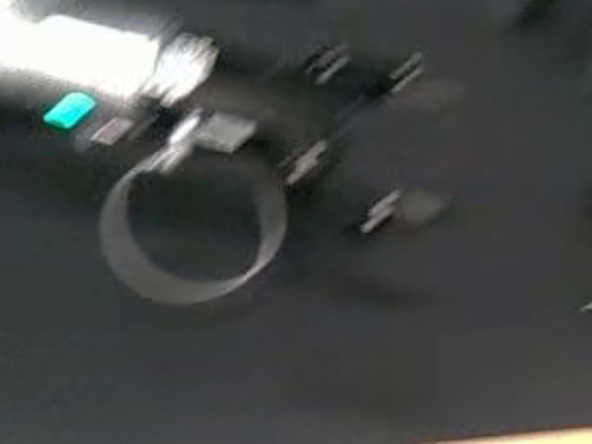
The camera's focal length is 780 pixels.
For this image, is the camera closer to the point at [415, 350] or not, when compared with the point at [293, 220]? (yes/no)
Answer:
yes
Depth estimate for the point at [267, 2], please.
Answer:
around 35.6 in
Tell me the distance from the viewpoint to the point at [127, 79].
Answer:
around 14.8 in
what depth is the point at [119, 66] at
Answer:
around 14.9 in
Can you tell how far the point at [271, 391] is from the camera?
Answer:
around 15.7 in
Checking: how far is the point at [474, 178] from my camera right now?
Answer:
around 23.4 in
